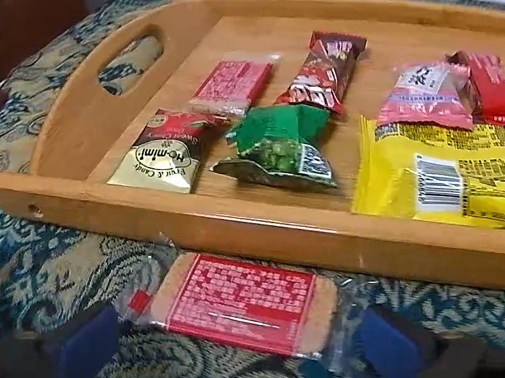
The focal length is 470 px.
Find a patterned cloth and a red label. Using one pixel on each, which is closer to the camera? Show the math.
Patterned cloth: at (33, 262), depth: about 20.6 cm
Red label: at (254, 307), depth: about 16.8 cm
Comparison: 16.8 < 20.6
Closer to the camera: red label
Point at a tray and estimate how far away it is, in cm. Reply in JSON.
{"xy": [89, 130], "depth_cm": 24.2}
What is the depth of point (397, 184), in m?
0.176
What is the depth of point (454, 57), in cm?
26.6
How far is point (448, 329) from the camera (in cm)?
15.4
